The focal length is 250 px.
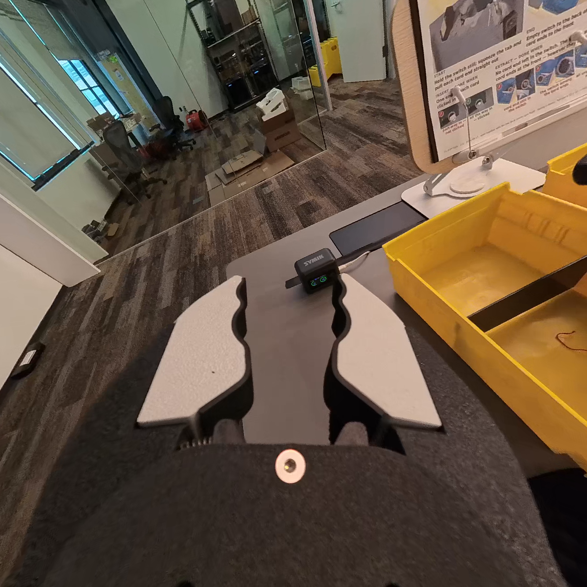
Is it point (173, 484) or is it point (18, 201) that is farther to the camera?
point (18, 201)

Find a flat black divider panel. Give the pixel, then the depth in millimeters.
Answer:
[521, 295], 294 millimeters

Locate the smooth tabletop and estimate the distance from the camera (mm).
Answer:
[286,349], 431 mm

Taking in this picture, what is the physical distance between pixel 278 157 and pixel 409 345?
3.371 m

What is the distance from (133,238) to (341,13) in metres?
4.243

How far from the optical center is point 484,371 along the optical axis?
28.5 cm

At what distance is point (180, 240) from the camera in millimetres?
2507

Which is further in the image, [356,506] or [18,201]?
[18,201]

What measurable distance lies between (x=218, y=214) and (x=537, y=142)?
8.174 ft

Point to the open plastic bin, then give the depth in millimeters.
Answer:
(413, 282), 336 millimeters

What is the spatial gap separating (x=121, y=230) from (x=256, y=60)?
4.488 m

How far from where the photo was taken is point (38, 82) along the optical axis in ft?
12.461

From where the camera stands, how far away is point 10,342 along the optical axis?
6.609 ft

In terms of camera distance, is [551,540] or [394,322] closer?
[394,322]

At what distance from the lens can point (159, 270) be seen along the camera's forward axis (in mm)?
2256

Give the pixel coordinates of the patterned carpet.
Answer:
[159,270]

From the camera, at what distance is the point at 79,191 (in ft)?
11.497

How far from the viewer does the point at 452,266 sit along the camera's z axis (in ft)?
1.377

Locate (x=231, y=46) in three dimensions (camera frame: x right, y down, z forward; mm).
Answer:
(-1236, -4964, 4940)

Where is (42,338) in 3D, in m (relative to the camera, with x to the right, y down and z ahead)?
(-2.238, 0.406, 2.200)

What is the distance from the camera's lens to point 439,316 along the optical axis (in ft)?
1.040
